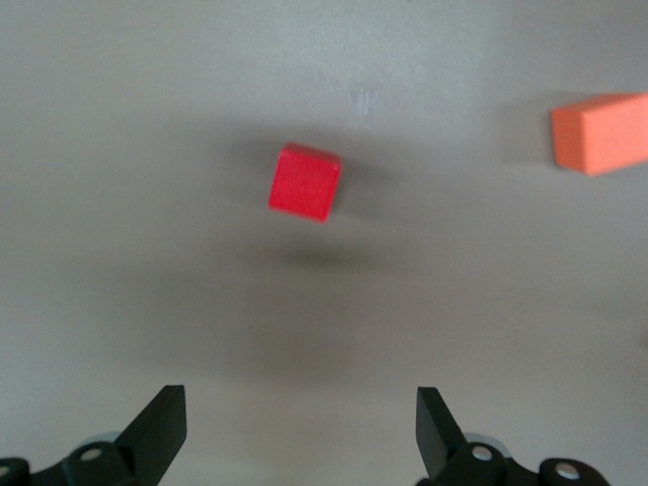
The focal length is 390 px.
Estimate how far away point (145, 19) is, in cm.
31.4
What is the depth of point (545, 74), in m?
0.327
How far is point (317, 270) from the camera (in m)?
0.403
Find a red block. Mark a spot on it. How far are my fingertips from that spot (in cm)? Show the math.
Where the fingertips would meet: pixel (302, 395), depth ≈ 16.4 cm
Red block: pixel (304, 181), depth ≈ 32.9 cm
Ahead = object depth - fingertip depth = 32.9 - 16.4 = 16.5 cm
Right of the fingertips ≈ -0.9 cm
Down from the fingertips ≈ -11.7 cm
Total distance = √(ahead² + right² + down²) = √(16.5² + (-0.9)² + (-11.7)²) = 20.2 cm
